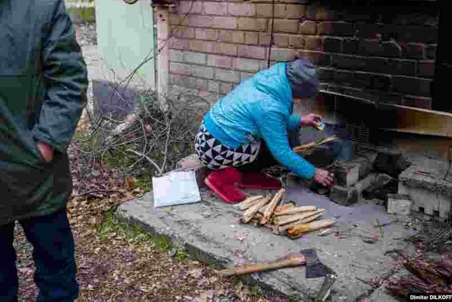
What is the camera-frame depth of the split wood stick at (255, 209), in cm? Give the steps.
Edge pixels: (267, 195), (242, 221)
Physical span across the line of sight: about 27.7 cm
Span in the image = sqrt((267 - 242)^2 + (221 - 195)^2) = 36 px
Focal length: about 500 px
Depth = focal length * physical span / span in the image = 500 * 27.7 / 36 = 384.7 cm
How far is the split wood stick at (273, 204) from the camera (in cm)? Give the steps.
Edge pixels: (282, 187), (262, 224)
Physical span across the line of sight: about 32.9 cm
Span in the image = sqrt((282 - 262)^2 + (224 - 187)^2) = 42 px
Depth = focal length * physical span / span in the image = 500 * 32.9 / 42 = 391.7 cm
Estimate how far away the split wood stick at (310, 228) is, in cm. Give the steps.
Edge pixels: (287, 233), (335, 219)
Physical span across the line of sight: about 36.7 cm
Span in the image = sqrt((335 - 287)^2 + (233 - 219)^2) = 50 px
Depth = focal length * physical span / span in the image = 500 * 36.7 / 50 = 367.0 cm
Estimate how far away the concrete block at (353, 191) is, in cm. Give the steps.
Edge pixels: (328, 195), (374, 180)
Physical span across the line of sight: about 39.4 cm
Span in the image = sqrt((374 - 328)^2 + (195 - 180)^2) = 48 px
Depth = focal length * physical span / span in the image = 500 * 39.4 / 48 = 410.4 cm
